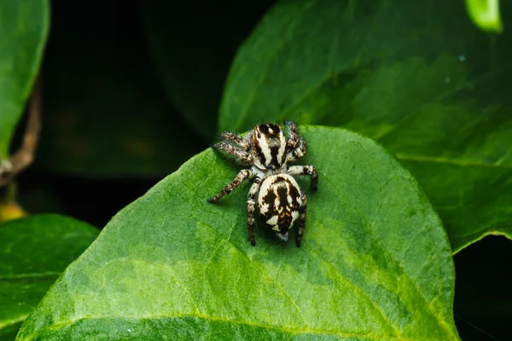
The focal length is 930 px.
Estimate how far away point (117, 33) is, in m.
0.105
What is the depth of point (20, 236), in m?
0.077
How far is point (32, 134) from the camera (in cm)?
8.9
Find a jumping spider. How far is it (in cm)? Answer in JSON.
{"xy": [270, 176], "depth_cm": 8.1}
